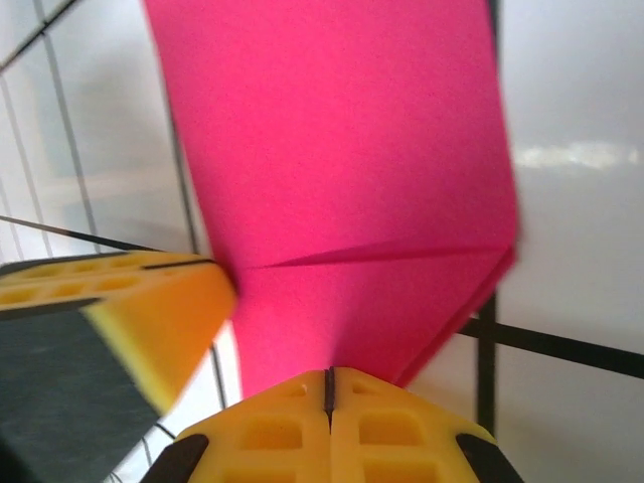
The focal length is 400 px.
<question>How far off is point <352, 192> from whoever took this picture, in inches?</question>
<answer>3.4 in</answer>
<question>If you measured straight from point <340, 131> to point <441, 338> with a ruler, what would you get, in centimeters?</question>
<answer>4.8 cm</answer>
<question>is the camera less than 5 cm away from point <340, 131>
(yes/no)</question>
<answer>No</answer>
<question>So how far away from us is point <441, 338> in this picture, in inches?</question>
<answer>3.2 in</answer>
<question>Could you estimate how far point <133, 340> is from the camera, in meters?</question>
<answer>0.096 m</answer>
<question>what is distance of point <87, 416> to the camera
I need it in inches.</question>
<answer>3.8 in</answer>
